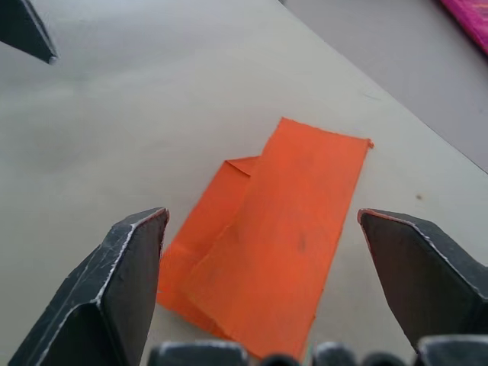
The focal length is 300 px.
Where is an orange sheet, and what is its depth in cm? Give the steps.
Position in the image: (277, 209)
Opposite edges: (194, 209), (333, 254)
Apparent span = √((333 − 194)² + (254 − 209)²) = 146 px
Real span ≈ 6.6 cm
Depth = focal length × real span ÷ apparent span = 300 × 6.6 ÷ 146 = 13.6 cm
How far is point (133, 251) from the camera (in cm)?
7.1
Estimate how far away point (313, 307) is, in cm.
11.7
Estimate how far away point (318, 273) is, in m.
0.12
